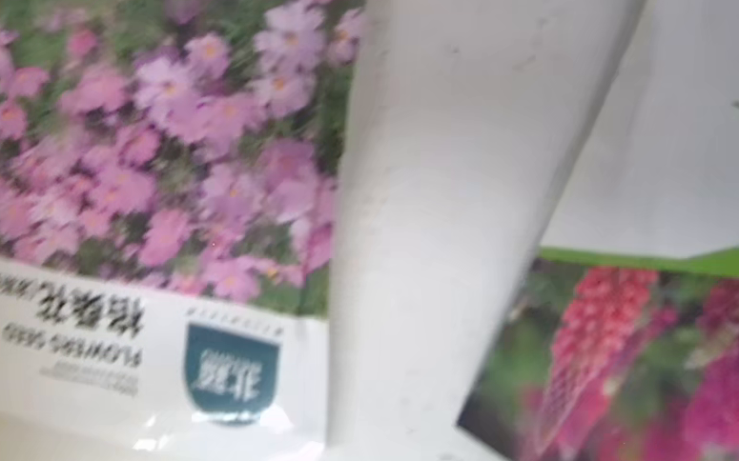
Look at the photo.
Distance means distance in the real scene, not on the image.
The distance separating the spot at pixel (x=309, y=189) and the spot at pixel (x=605, y=277) is roughly 2.6 inches.
Measured from the camera, the spot at pixel (x=251, y=187) is 6.4 inches away.
The spot at pixel (x=713, y=127) lies at a distance from the spot at pixel (x=456, y=450) of about 3.4 inches.
